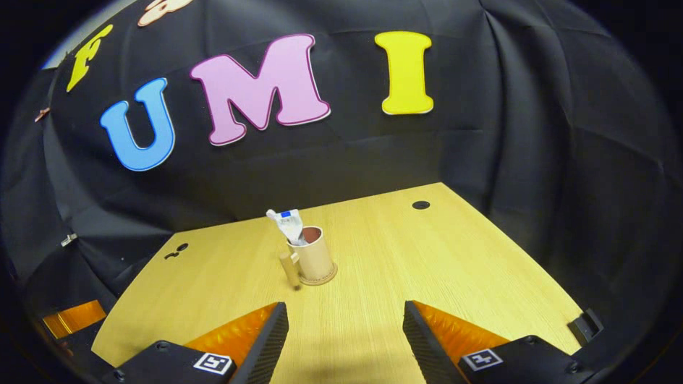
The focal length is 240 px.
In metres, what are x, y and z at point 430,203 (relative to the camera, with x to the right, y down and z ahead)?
(0.276, 0.038, 0.682)

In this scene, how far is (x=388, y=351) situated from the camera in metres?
0.26

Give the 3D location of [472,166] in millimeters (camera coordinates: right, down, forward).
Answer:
(473, -111, 746)

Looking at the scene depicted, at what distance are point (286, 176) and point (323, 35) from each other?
516mm

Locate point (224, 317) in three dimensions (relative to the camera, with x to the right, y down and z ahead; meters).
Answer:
(-0.235, 0.282, 0.360)

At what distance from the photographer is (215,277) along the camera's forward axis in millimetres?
494

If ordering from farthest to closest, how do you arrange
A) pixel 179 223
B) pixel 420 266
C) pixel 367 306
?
1. pixel 179 223
2. pixel 420 266
3. pixel 367 306

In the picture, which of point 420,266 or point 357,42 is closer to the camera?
point 420,266

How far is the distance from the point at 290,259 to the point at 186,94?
2.015 feet

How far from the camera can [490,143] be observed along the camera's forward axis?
0.70m

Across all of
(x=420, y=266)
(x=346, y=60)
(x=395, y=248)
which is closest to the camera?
(x=420, y=266)

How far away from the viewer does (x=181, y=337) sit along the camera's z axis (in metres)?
0.29

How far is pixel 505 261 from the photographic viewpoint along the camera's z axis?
1.234 ft

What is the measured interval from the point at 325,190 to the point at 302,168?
117 mm

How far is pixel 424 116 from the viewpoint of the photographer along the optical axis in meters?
0.67

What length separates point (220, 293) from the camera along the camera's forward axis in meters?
0.43

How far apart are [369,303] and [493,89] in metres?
0.86

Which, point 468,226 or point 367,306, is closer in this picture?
point 367,306

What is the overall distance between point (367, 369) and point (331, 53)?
0.80 metres

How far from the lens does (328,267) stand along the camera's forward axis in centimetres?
46.5

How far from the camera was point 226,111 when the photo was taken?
1.891 ft

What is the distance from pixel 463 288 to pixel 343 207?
49.0 centimetres
